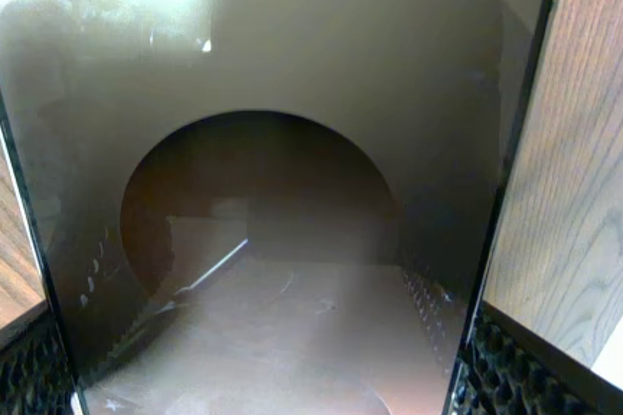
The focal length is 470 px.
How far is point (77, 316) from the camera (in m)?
0.09
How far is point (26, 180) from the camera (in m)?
0.07
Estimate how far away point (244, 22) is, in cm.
6.4
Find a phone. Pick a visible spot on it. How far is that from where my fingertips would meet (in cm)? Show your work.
Where the fingertips would meet: pixel (267, 326), depth: about 9.5 cm
Phone: pixel (260, 58), depth: about 6.6 cm
Forward = object depth - fingertip depth = 6.6 - 9.5 = -2.9 cm
Right of the fingertips: about -0.1 cm
Down from the fingertips: about -4.8 cm
Total distance = sqrt(forward^2 + right^2 + down^2) = sqrt((-2.9)^2 + (-0.1)^2 + (-4.8)^2) = 5.6 cm
